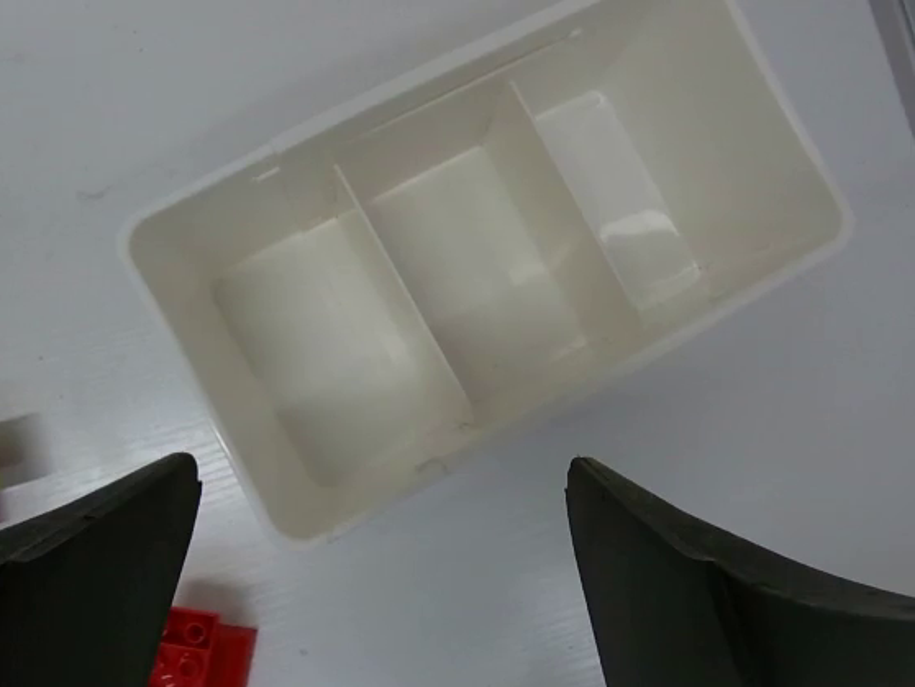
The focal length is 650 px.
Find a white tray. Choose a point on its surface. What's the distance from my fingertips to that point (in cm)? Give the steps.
Where the fingertips would meet: pixel (379, 471), depth ≈ 14.9 cm
White tray: pixel (428, 269), depth ≈ 33.8 cm
Forward = object depth − fingertip depth = 33.8 − 14.9 = 18.9 cm
Right of the fingertips ≈ 1.8 cm
Down from the fingertips ≈ -8.2 cm
Distance = √(forward² + right² + down²) = √(18.9² + 1.8² + (-8.2)²) = 20.7 cm
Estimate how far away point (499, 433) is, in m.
0.247
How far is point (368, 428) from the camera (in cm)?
33.0
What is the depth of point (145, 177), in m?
0.329
